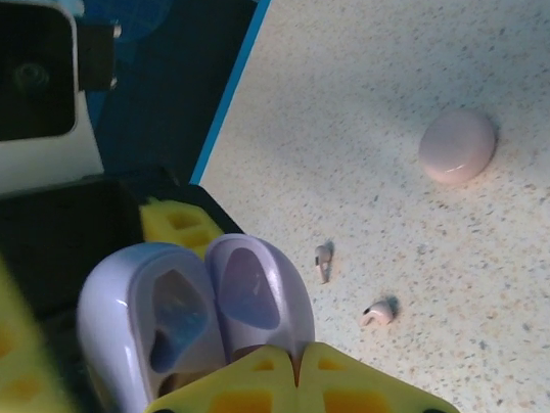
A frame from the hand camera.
Which is farther away in this picture, the surface at (x=503, y=322) or the surface at (x=144, y=141)?
It's the surface at (x=144, y=141).

What's the camera-distance offset of the surface at (x=100, y=253) beyond the surface at (x=228, y=341), in mm? A rough figure will do.
56mm.

The surface at (x=312, y=190) is less than 200mm from camera, true? True or false?
false

If I'm looking through this camera, how far away is the surface at (x=470, y=60), in mm? A rough figure will do.
The depth is 274mm.

What depth does the camera see the surface at (x=128, y=52) at, in mm? A rough figure will do.
About 635mm.

Taking depth into account, what's the distance between the surface at (x=312, y=190) and the surface at (x=228, y=341), in mm? A rough figure will do.
307mm or so.

